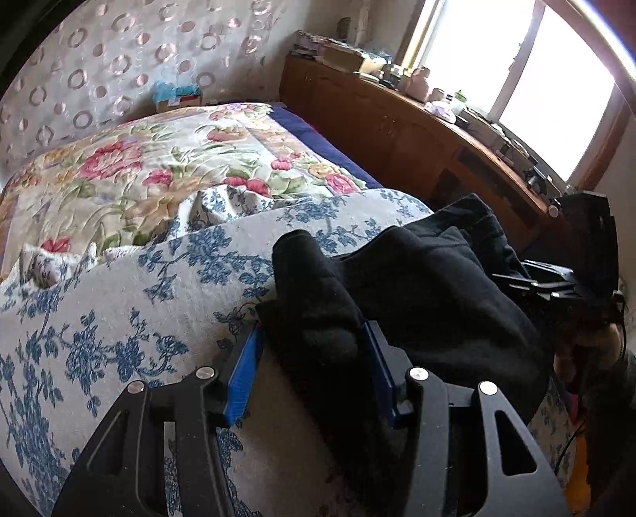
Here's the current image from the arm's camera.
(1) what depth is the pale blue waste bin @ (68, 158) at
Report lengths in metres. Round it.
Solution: The camera can't see the pale blue waste bin from here.
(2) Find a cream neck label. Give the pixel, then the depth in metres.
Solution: The camera can't see the cream neck label from here.
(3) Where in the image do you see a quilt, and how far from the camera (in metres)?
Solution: (159, 159), 0.62 metres
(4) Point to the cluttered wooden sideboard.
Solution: (398, 127)
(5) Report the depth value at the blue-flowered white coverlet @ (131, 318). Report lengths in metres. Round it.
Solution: 0.11 metres
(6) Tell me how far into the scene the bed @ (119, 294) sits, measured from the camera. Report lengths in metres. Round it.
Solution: 0.12 metres
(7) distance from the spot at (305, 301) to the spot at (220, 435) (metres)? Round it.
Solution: 0.08 metres
